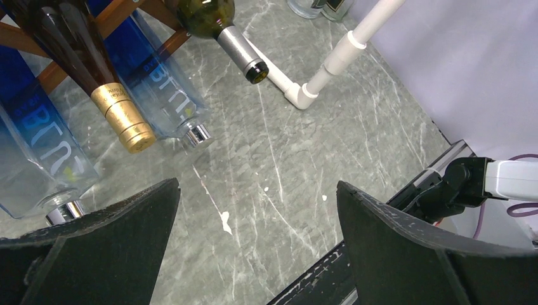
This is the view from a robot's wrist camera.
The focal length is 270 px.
> Which way must the camera pan, left or right, for the gold cap at (111, 98) to arrive at the middle of the frame?
left
> In a left-right mirrored copy of this photo, which side shows the gold cap at (111, 98), left or right?
right
